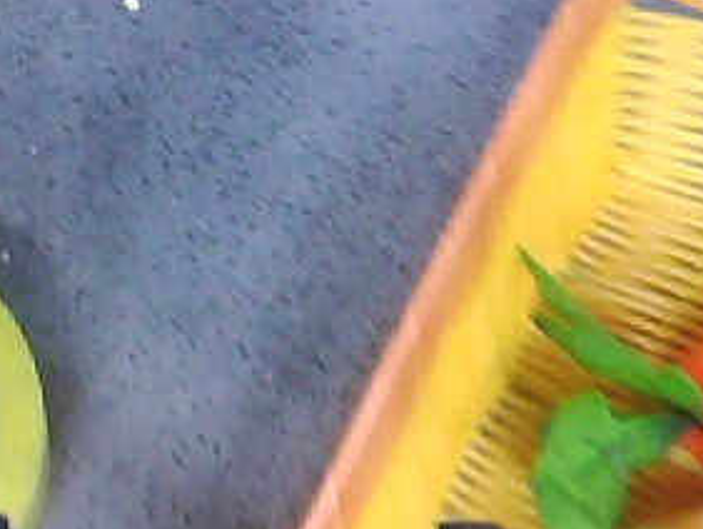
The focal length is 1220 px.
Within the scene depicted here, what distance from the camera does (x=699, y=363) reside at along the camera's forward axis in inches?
13.76

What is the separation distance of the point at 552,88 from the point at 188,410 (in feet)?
0.441

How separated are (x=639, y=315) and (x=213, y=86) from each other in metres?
0.148

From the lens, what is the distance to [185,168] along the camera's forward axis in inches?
14.90

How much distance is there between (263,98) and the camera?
1.283 feet

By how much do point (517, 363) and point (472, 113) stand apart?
0.086 m

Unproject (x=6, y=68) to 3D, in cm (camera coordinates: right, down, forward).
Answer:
(-10.8, -6.1, 37.7)

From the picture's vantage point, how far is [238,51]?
0.395m

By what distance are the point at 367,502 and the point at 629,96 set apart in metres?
0.157

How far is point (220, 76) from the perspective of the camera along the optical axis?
0.391 m

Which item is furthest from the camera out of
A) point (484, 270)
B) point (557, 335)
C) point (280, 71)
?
point (280, 71)

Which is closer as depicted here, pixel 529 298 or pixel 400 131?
pixel 529 298

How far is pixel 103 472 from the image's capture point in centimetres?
34.1

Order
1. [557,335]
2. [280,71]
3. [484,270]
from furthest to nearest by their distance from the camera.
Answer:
1. [280,71]
2. [557,335]
3. [484,270]

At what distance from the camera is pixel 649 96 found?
1.220 feet

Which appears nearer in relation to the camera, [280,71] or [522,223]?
[522,223]

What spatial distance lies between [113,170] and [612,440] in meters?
0.166

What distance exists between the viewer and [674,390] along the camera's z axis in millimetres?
335

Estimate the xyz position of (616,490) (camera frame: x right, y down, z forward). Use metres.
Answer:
(0.071, 0.061, 0.342)

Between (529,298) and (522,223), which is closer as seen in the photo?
(522,223)

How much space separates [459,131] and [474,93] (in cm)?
1.5

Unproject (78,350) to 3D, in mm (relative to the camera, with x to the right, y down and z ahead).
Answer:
(-80, 25, 353)

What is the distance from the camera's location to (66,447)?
0.342 meters
